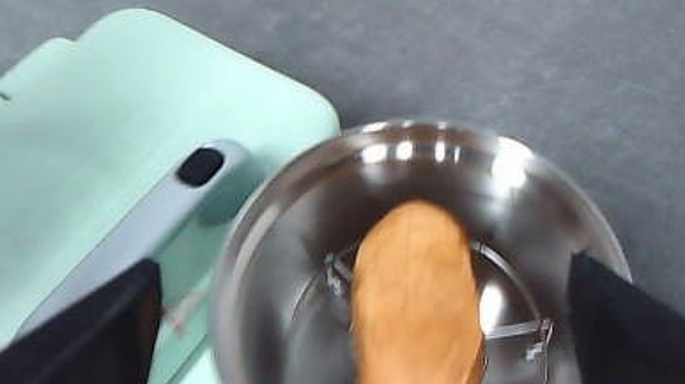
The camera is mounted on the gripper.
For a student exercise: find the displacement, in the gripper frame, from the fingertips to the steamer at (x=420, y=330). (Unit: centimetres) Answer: Right by 2.0cm, then down by 11.0cm, then forward by 13.0cm
